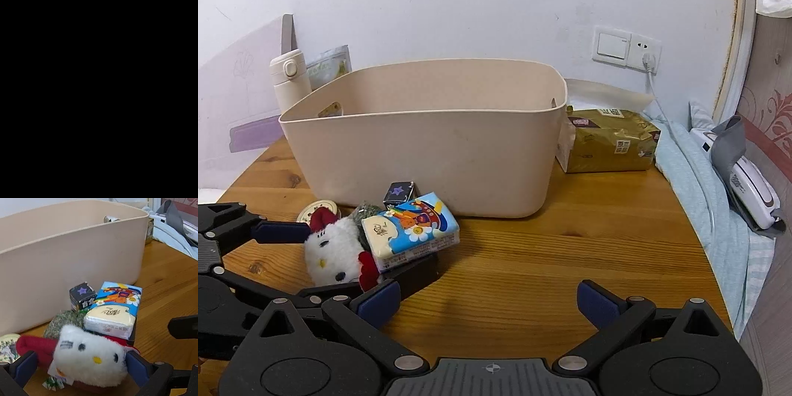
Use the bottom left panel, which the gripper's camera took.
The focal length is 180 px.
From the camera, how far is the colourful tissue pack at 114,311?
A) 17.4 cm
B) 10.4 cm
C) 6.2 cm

A

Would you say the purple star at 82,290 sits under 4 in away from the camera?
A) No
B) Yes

A

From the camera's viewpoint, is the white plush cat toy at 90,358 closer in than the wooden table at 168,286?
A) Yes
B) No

A

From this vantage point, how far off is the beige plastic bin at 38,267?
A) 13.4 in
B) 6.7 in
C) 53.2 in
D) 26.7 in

B

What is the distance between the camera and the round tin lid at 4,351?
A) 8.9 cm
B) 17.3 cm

B

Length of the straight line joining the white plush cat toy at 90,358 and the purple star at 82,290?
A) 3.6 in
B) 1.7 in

A

